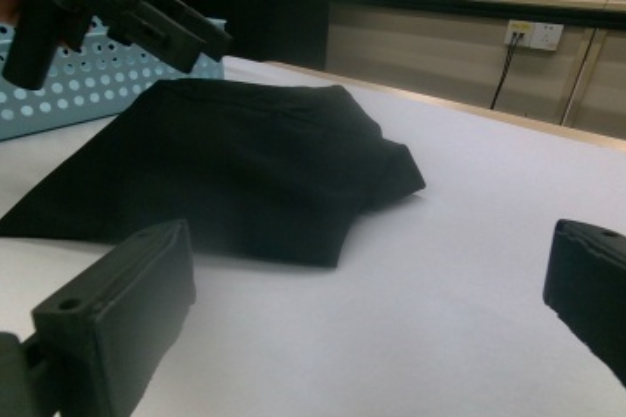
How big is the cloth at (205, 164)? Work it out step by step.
True size ~ 23.9 cm
Edges: (78, 152), (424, 185)
Apparent size = sqrt((424 - 78)**2 + (185 - 152)**2) = 348 px
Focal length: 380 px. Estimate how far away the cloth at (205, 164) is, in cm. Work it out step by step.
Distance from the camera = focal length * true size / apparent size = 380 * 23.9 / 348 = 26.1 cm
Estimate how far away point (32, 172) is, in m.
0.306
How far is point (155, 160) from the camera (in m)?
0.248
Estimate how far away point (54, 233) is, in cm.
23.5
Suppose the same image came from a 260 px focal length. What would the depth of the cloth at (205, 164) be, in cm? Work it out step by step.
Distance from the camera = focal length * true size / apparent size = 260 * 23.9 / 348 = 17.9 cm
